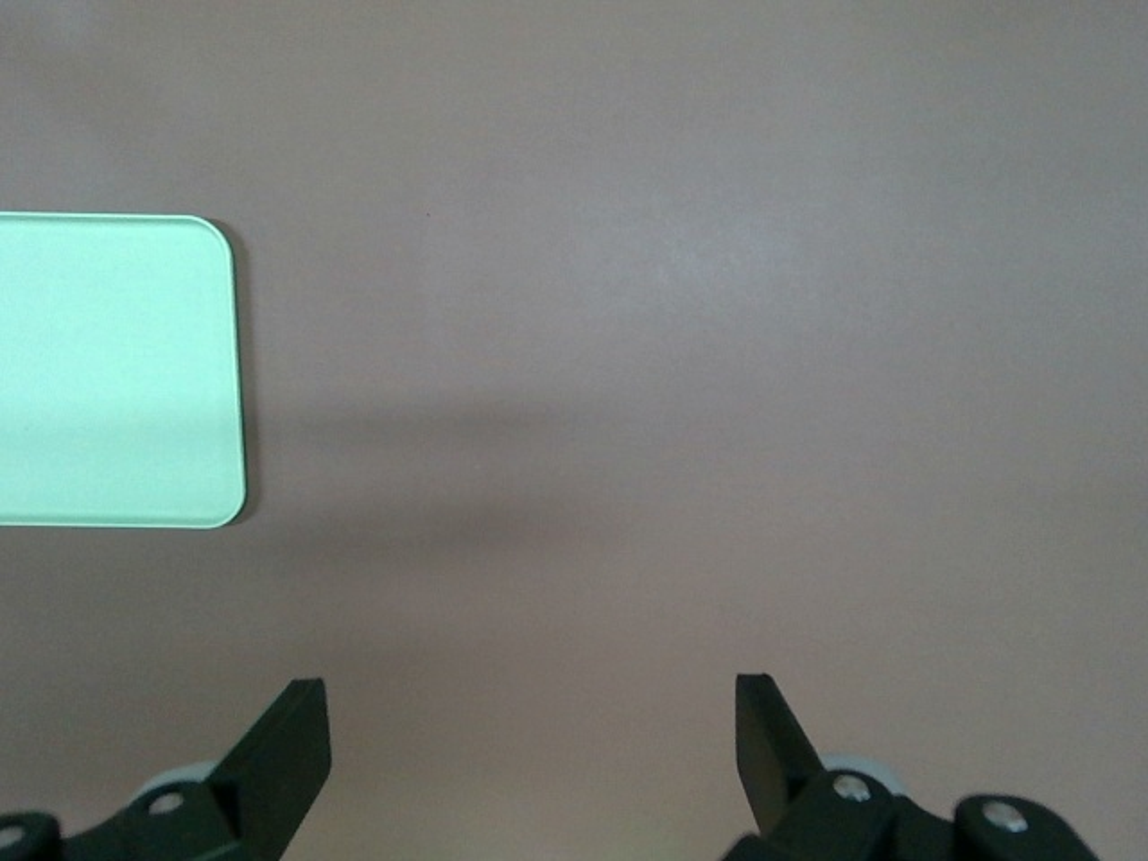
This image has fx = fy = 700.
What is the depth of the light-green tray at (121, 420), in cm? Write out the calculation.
Actual span ≈ 26.8 cm
Edge pixels: (122, 216), (122, 526)
Span in the image = 526 − 216 = 310 px
Depth = focal length × actual span ÷ span in the image = 700 × 26.8 ÷ 310 = 60.5 cm
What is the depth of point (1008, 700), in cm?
63.5
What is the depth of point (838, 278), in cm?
57.7
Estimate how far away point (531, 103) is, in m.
0.557
